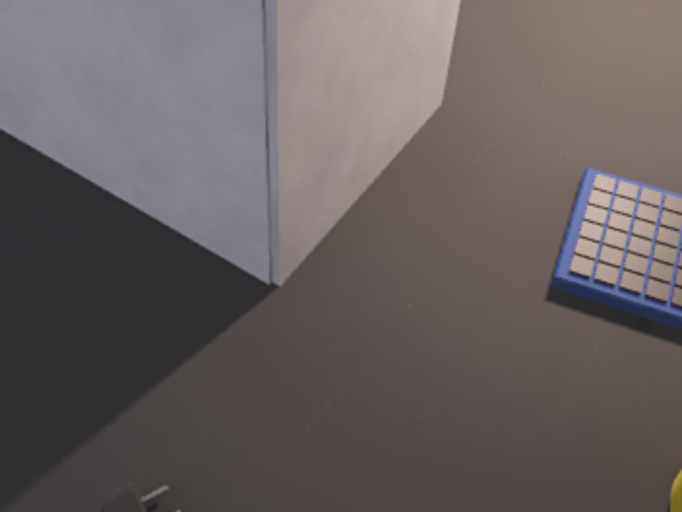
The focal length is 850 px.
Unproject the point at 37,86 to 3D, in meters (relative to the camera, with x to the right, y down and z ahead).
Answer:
(-0.243, -0.136, 0.667)

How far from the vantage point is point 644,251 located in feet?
2.24

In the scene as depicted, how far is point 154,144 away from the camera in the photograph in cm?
62.5

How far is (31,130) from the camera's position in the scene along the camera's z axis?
72.6 cm

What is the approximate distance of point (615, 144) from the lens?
78.2 cm

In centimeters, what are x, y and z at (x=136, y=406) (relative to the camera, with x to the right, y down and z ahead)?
(-14.3, 10.5, 59.5)

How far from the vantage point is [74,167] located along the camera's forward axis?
726 millimetres

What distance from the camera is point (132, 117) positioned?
617 mm

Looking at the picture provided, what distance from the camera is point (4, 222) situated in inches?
27.23

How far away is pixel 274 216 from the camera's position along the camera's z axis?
60.4 centimetres

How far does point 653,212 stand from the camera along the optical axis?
70.9 centimetres

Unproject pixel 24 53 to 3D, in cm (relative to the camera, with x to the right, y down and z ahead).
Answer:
(-24.6, -15.7, 64.5)
